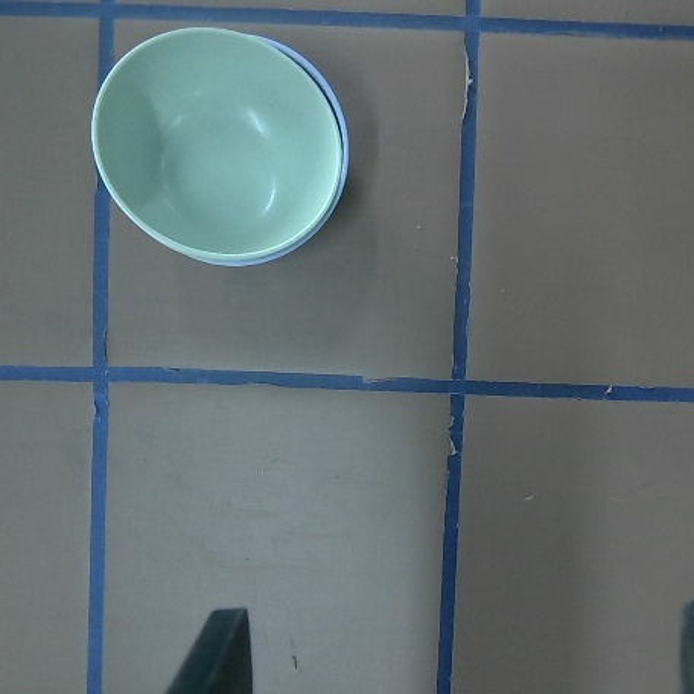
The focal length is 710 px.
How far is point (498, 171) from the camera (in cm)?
46.8
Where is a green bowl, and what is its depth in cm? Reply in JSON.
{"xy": [215, 143], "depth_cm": 45.8}
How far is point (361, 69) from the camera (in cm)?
46.6
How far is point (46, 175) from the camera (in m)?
0.470
